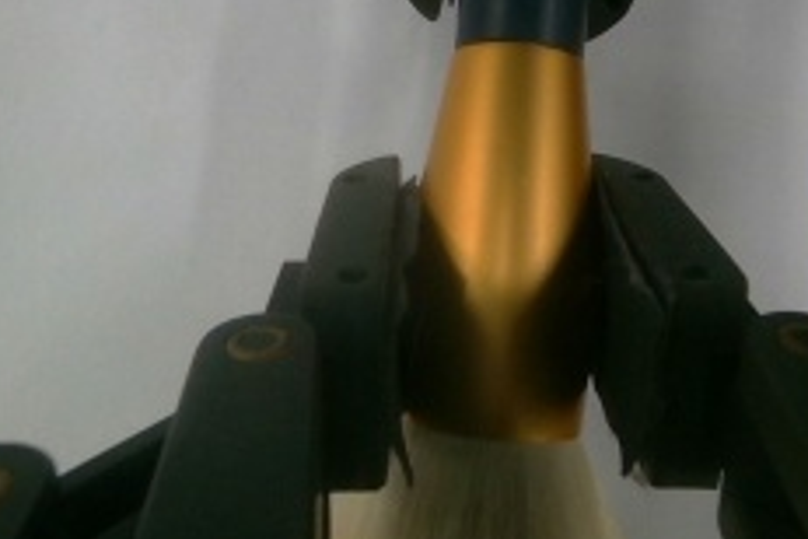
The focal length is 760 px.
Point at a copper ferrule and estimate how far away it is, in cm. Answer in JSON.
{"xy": [498, 344], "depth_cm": 8.0}
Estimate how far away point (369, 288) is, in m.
0.07
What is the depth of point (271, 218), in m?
0.15
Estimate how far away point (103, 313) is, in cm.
13.8
